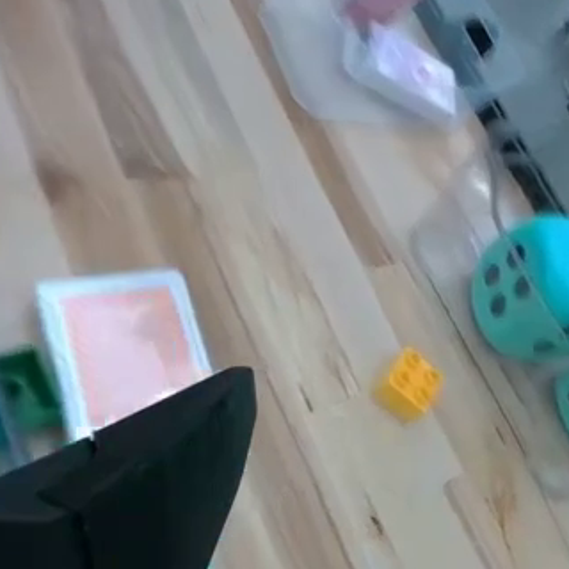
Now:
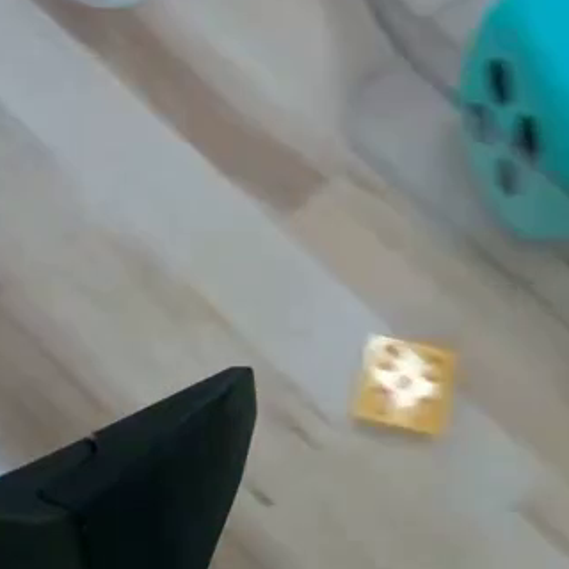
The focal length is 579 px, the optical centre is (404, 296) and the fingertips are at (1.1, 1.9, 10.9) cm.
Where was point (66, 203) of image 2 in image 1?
[255, 195]
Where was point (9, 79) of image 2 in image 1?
[247, 117]
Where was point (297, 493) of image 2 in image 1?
[329, 414]
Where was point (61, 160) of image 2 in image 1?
[260, 173]
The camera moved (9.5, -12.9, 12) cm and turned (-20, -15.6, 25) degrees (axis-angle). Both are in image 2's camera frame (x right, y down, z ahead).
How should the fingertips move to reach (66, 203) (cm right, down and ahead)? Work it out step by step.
In image 1: (255, 195)
Lens distortion: small
With the camera's turn undone = (255, 195) rotated by (20, 15.6, -25) degrees = (329, 26)
Disparity in x = 329 - 66 = 263 px
Pixels from centre = 329 - 404 = -75 px
Depth = (focal length * move right - pixels from centre * move ahead) / disparity = (579 * 9.5 - (-75) * 12) / 263 = (5500.5 - (-900)) / 263 = 6400.5 / 263 = 24.3 cm
Right of the camera = (x - centre x) * depth / focal length = (66 - 404) * 24.3 / 579 = -14.2 cm
Down from the camera = (y - centre y) * depth / focal length = (203 - 296) * 24.3 / 579 = -3.9 cm
Offset = (right, down, depth) - fingertips = (-14.2, -3.9, 24.3) - (1.1, 1.9, 10.9) = (-15.3, -5.8, 13.4) cm
Between the fingers? no
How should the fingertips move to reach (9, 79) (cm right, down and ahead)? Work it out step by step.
In image 1: (247, 117)
Lens distortion: small
With the camera's turn undone = (247, 117) rotated by (20, 15.6, -25) degrees = (280, -53)
Disparity in x = 280 - 9 = 271 px
Pixels from centre = 280 - 404 = -124 px
Depth = (focal length * move right - pixels from centre * move ahead) / disparity = (579 * 9.5 - (-124) * 12) / 271 = (5500.5 - (-1488)) / 271 = 6988.5 / 271 = 25.8 cm
Right of the camera: about -17.8 cm
Down from the camera: about -9.8 cm
Offset = (right, down, depth) - fingertips = (-17.8, -9.8, 25.8) - (1.1, 1.9, 10.9) = (-18.9, -11.7, 14.9) cm
Between the fingers? no
